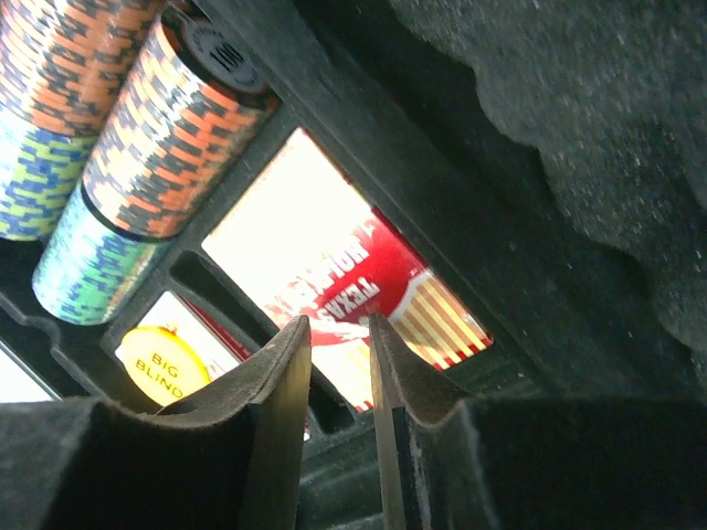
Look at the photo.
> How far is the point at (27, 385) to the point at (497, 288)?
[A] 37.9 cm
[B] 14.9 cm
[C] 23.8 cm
C
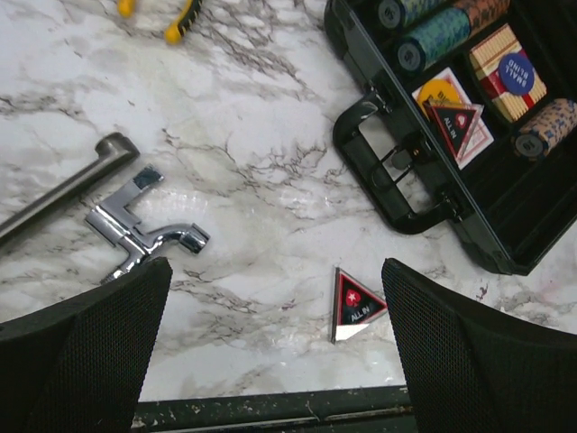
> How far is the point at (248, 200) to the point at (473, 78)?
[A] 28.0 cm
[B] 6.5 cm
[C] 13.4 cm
A
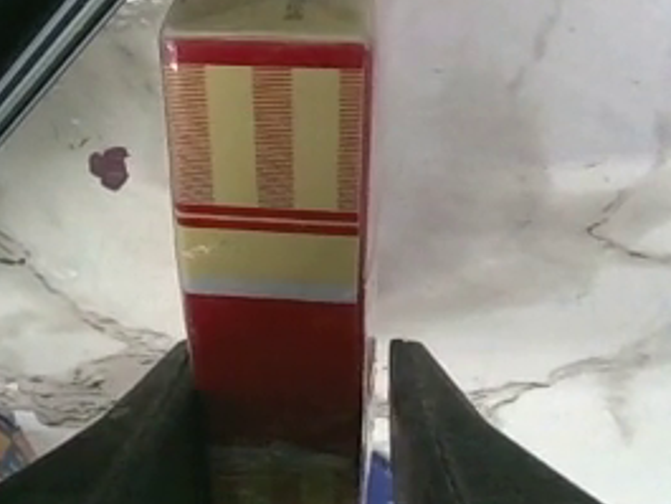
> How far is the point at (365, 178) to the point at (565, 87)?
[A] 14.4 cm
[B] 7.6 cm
B
